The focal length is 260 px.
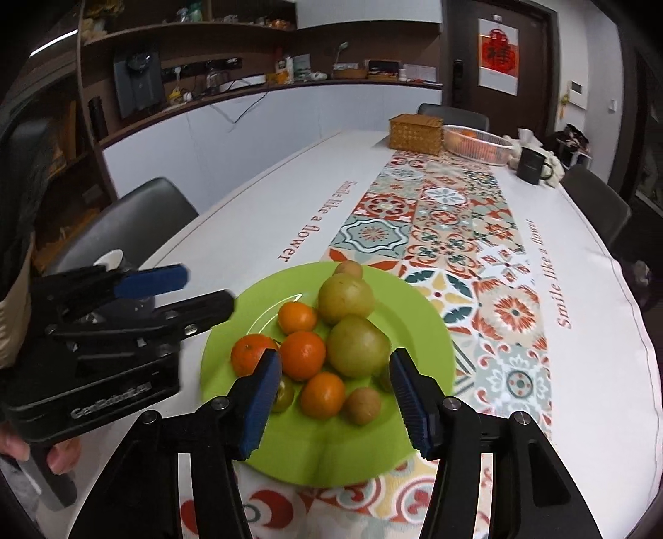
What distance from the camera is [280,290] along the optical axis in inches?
10.42

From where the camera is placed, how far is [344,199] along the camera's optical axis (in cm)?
44.2

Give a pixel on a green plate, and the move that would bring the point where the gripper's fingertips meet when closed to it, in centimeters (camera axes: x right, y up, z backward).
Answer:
(414, 299), offset (7.7, 2.3, -11.3)

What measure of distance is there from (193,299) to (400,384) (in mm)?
108

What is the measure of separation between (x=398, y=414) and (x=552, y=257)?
37.0 centimetres

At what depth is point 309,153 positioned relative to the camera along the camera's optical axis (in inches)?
27.26

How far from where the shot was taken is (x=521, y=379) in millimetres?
185

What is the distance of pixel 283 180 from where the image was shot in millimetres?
536

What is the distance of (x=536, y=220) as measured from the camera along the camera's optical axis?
0.390 m

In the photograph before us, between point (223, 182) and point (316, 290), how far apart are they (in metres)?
1.042

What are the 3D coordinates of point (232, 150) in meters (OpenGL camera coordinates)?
(-0.486, 0.638, -1.020)

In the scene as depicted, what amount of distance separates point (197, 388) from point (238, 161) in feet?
3.850

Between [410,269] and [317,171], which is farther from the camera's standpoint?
[317,171]

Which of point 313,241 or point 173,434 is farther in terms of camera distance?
point 313,241

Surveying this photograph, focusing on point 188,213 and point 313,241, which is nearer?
point 313,241

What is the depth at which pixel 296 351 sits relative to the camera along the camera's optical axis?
186 mm

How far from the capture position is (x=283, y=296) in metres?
0.263

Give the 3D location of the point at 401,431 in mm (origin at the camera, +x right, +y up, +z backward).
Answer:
(47, -105, -158)
